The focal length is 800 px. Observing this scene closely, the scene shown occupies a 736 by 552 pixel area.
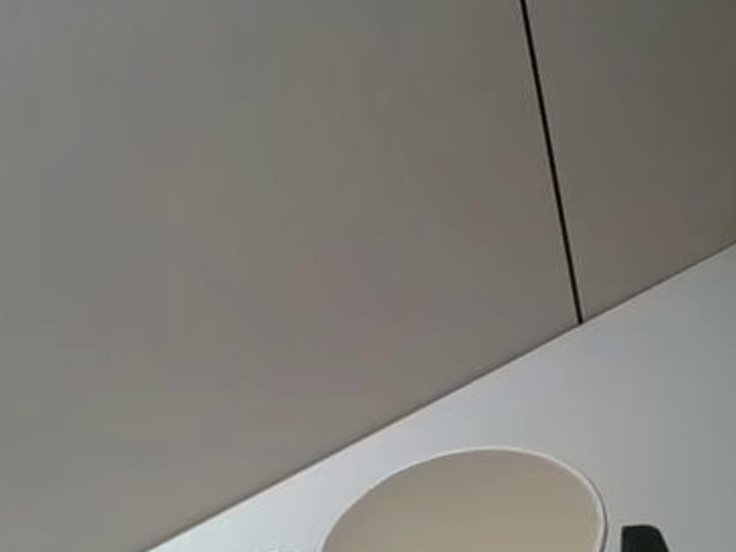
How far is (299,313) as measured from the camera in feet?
1.59

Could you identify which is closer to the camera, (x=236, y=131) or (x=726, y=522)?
(x=726, y=522)

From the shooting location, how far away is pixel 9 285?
0.41 metres

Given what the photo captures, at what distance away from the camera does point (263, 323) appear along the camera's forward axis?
0.48 meters

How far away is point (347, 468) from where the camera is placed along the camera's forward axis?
1.601 ft

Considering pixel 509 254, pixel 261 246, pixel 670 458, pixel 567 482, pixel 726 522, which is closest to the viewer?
pixel 567 482

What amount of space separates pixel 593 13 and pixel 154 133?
30.2 cm

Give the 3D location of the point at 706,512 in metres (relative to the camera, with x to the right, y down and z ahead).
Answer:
(0.165, 0.116, 0.372)

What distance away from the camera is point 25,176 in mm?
402

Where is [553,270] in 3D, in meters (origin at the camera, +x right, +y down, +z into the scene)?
(0.134, -0.003, 0.568)

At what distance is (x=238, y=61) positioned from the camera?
43.7 centimetres

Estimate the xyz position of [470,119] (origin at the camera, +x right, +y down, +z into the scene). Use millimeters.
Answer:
(66, -100, 509)

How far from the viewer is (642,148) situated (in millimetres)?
579

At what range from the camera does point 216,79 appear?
43.4cm

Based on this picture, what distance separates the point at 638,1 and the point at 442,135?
0.18m

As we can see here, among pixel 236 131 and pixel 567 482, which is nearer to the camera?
pixel 567 482

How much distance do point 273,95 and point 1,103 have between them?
0.14 metres

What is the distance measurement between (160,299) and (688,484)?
0.978ft

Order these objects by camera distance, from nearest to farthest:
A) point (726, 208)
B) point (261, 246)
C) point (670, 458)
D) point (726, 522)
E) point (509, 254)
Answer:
1. point (726, 522)
2. point (670, 458)
3. point (261, 246)
4. point (509, 254)
5. point (726, 208)

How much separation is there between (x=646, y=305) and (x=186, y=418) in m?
0.34

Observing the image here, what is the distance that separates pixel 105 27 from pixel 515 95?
0.25 meters

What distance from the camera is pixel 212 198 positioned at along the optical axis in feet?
1.46
